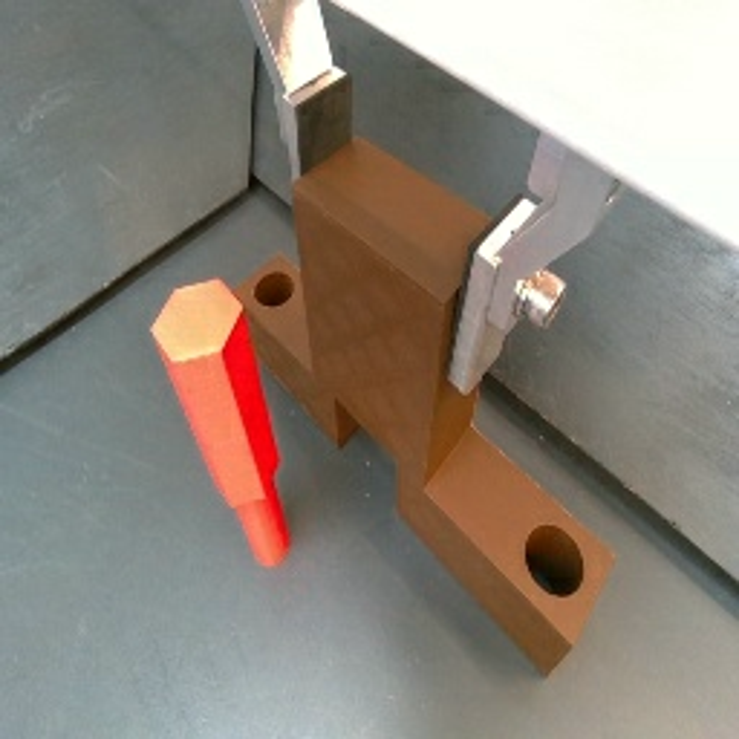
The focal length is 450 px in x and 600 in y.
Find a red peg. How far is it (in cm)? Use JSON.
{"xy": [200, 336], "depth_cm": 10.9}
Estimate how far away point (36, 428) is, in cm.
22.2
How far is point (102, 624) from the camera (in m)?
0.175
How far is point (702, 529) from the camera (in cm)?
17.2
